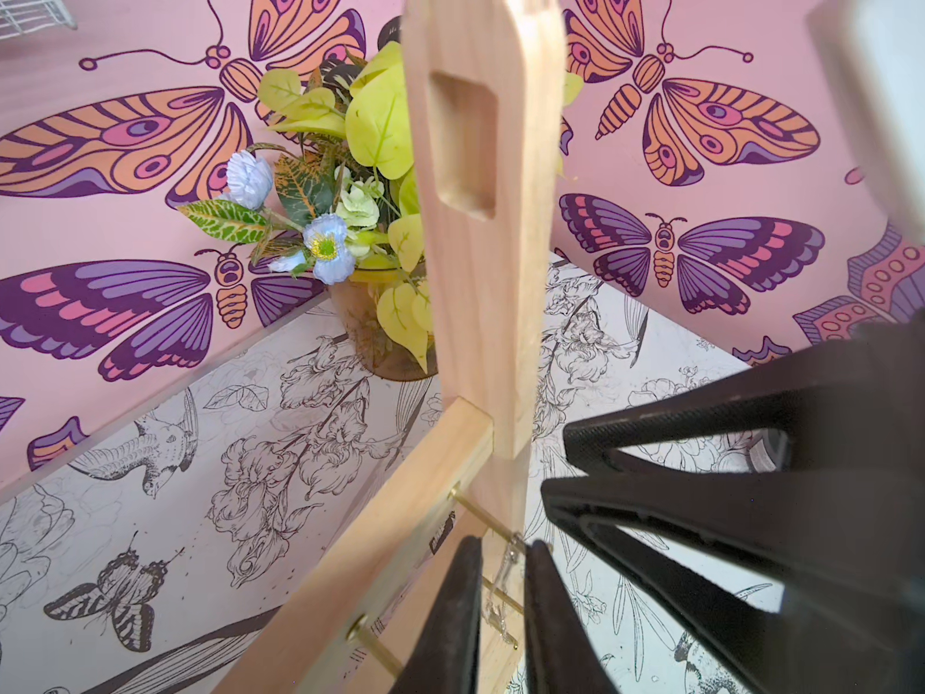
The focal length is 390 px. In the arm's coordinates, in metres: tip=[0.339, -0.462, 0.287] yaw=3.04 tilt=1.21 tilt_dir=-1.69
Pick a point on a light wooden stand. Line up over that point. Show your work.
Light wooden stand: at (482, 49)
Spot straight below the gripper: (489, 671)
Error right in the image ≈ -0.007 m
Error up in the image ≈ 0.039 m
Image right, in the arm's axes = (cos(yaw), sin(yaw)) = (cos(3.04), sin(3.04)) = (-0.995, 0.101)
Image up, in the arm's axes = (-sin(yaw), cos(yaw)) = (-0.101, -0.995)
Move = error right × image right + error up × image up = -0.007 × (-0.995, 0.101) + 0.039 × (-0.101, -0.995) = (0.003, -0.040) m
New position = tip + move = (0.339, -0.462) + (0.003, -0.040) = (0.342, -0.502) m
Distance to move = √(0.003² + (-0.040)²) = 0.040 m
Lined up to begin with (within 0.02 m)? 0.040 ≥ 0.02, so no
